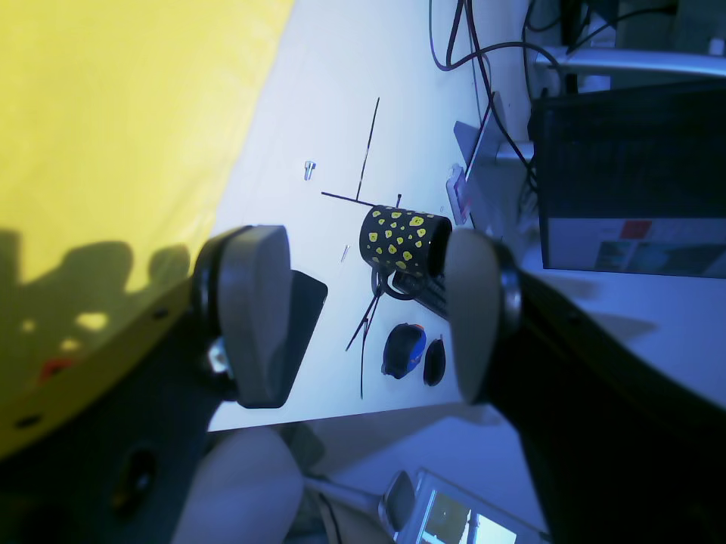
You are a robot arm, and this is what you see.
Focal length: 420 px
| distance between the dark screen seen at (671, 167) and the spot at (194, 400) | 90.9 cm |
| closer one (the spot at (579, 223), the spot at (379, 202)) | the spot at (379, 202) |
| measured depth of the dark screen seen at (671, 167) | 74.1 cm |
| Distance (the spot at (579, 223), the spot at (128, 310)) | 92.3 cm |
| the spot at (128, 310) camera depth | 28.3 cm |
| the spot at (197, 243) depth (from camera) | 31.8 cm |
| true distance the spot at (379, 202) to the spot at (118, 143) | 34.0 cm |
